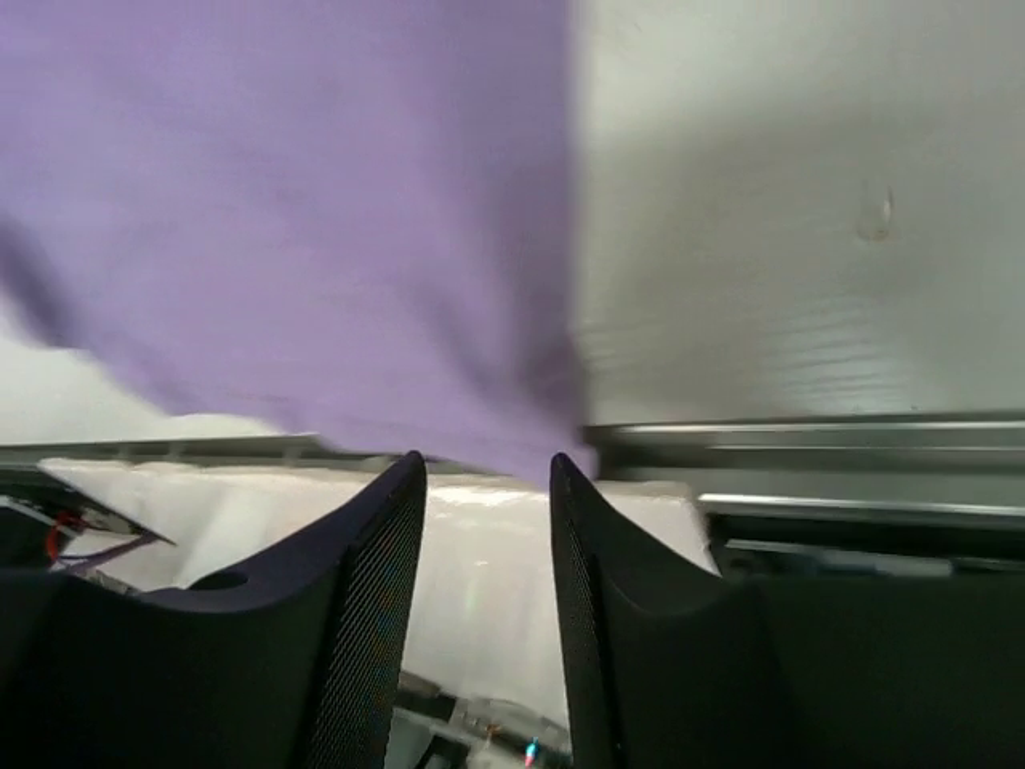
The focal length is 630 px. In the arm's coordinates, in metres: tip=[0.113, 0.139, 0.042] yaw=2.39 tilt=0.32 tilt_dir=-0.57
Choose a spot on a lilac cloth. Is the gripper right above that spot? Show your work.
Lilac cloth: at (293, 209)
Where the gripper would land: (535, 345)
Error right in the picture ≈ -0.063 m
Error up in the picture ≈ 0.031 m
Picture right, in the arm's axes = (cos(yaw), sin(yaw)) = (cos(2.39), sin(2.39)) = (-0.731, 0.683)
Picture up, in the arm's axes = (-sin(yaw), cos(yaw)) = (-0.683, -0.731)
Move = error right × picture right + error up × picture up = -0.063 × (-0.731, 0.683) + 0.031 × (-0.683, -0.731) = (0.025, -0.066) m
New position = tip + move = (0.113, 0.139) + (0.025, -0.066) = (0.138, 0.073) m
Length of the move = √(0.025² + (-0.066)²) = 0.071 m
Lined up (within 0.02 m)? 0.071 ≥ 0.02, so no
